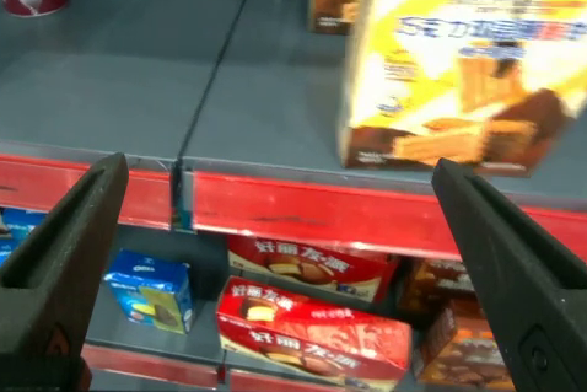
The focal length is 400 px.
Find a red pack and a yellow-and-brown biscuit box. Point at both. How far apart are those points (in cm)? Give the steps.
Red pack: pixel (339, 344), depth ≈ 49.5 cm
Yellow-and-brown biscuit box: pixel (493, 38), depth ≈ 19.0 cm
Difference across the image ≈ 27.1 cm
Depth difference = 49.5 - 19.0 = 30.5 cm
Total distance = sqrt(difference across the image^2 + depth difference^2) = sqrt(27.1^2 + 30.5^2) = 40.8 cm
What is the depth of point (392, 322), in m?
0.510
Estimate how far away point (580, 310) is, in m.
0.072
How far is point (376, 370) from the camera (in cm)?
50.1
